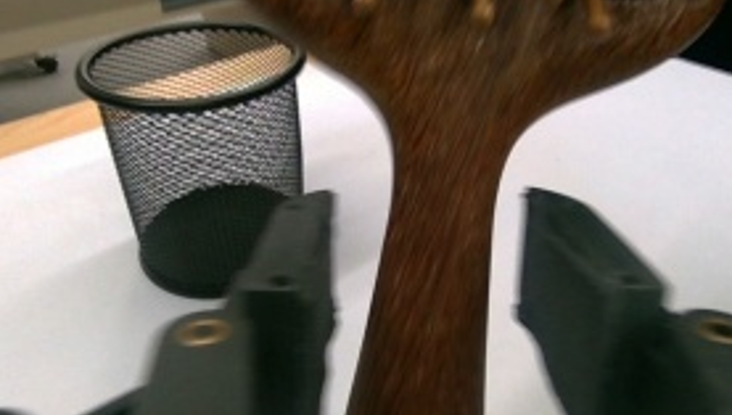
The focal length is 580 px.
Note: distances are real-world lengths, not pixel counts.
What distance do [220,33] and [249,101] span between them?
0.072 m

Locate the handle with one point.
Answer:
[432,284]

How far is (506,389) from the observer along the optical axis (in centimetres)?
21.8

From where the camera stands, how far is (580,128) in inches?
14.98

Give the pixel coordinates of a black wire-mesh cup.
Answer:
[196,144]

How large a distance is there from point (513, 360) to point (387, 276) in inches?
6.06

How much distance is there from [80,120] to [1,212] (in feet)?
0.473

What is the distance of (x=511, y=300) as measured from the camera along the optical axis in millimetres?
257

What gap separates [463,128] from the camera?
8.9 cm

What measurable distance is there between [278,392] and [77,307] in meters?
0.213

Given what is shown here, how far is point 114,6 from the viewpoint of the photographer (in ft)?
4.438

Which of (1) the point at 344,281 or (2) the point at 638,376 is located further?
(1) the point at 344,281

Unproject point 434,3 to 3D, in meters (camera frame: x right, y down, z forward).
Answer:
(0.010, -0.031, 0.087)

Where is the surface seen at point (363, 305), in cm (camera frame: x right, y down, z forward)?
(-0.1, 4.3, 25.5)

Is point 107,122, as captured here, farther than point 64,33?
No

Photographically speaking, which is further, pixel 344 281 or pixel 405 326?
pixel 344 281

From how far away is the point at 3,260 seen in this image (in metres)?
0.280

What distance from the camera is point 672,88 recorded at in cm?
42.6

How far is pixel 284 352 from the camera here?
75 mm
